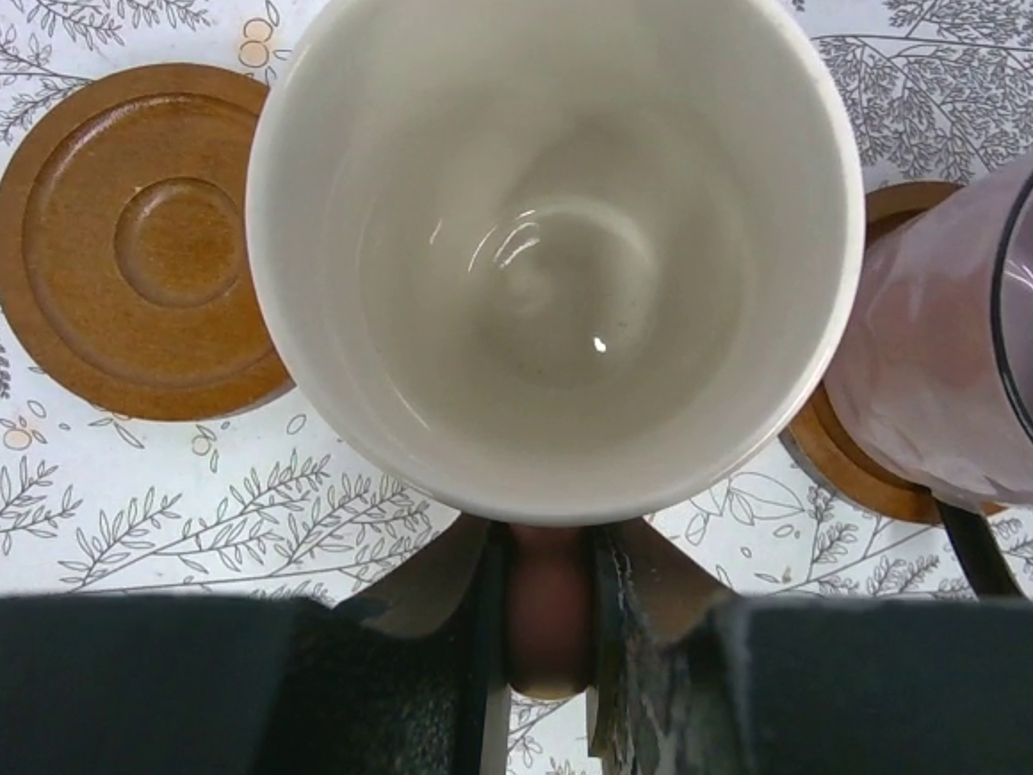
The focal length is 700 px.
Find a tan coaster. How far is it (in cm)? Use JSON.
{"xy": [123, 284], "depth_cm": 21.0}
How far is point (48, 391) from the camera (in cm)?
21.4
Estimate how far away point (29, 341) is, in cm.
20.5
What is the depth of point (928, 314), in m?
0.155
